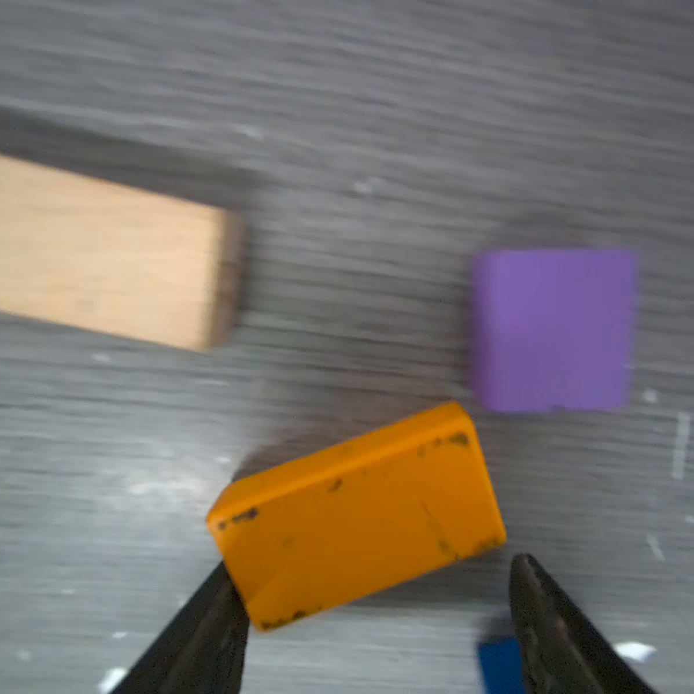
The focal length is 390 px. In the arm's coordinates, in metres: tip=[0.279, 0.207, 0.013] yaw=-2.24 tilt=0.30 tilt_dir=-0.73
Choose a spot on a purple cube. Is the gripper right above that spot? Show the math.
Purple cube: pixel (552, 330)
Going straight down, the gripper lands at: (389, 560)
Error right in the picture ≈ 0.032 m
Error up in the picture ≈ 0.056 m
Picture right, in the arm's axes = (cos(yaw), sin(yaw)) = (cos(-2.24), sin(-2.24)) = (-0.620, -0.784)
Picture up, in the arm's axes = (-sin(yaw), cos(yaw)) = (0.784, -0.620)
Move = error right · picture right + error up · picture up = 0.032 · (-0.620, -0.784) + 0.056 · (0.784, -0.620) = (0.024, -0.060) m
Goal = tip + move = (0.279, 0.207) + (0.024, -0.060) = (0.303, 0.147) m
Length of the move = √(0.024² + (-0.060)²) = 0.065 m
Lined up (within 0.02 m)? 0.065 ≥ 0.02, so no
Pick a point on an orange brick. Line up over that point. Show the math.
Orange brick: pixel (355, 516)
Going straight down, the gripper lands at: (389, 560)
Error right in the picture ≈ -0.007 m
Error up in the picture ≈ 0.023 m
Picture right, in the arm's axes = (cos(yaw), sin(yaw)) = (cos(-2.24), sin(-2.24)) = (-0.620, -0.784)
Picture up, in the arm's axes = (-sin(yaw), cos(yaw)) = (0.784, -0.620)
Move = error right · picture right + error up · picture up = -0.007 · (-0.620, -0.784) + 0.023 · (0.784, -0.620) = (0.022, -0.009) m
Goal = tip + move = (0.279, 0.207) + (0.022, -0.009) = (0.301, 0.198) m
Length of the move = √(0.022² + (-0.009)²) = 0.024 m
Lined up already (within 0.02 m)? 0.024 ≥ 0.02, so no
